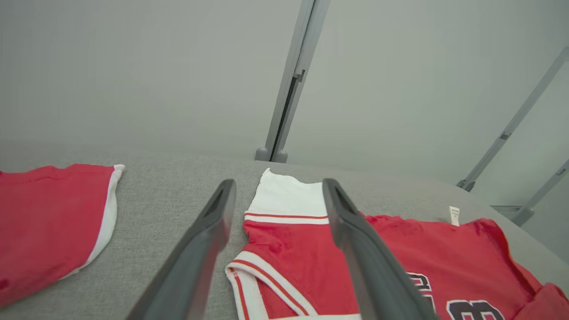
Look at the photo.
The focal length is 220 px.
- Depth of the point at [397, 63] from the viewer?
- It's roughly 667 millimetres from the lens.
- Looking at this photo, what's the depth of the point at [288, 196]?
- It's about 309 millimetres away.
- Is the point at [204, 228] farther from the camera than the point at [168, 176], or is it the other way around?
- The point at [168, 176] is further.
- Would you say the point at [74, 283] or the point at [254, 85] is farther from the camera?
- My answer is the point at [254, 85].
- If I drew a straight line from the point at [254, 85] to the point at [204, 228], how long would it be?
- 593 millimetres or so.
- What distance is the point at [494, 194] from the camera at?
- Roughly 1171 millimetres.
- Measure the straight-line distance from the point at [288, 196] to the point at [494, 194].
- Estimated: 1440 millimetres.
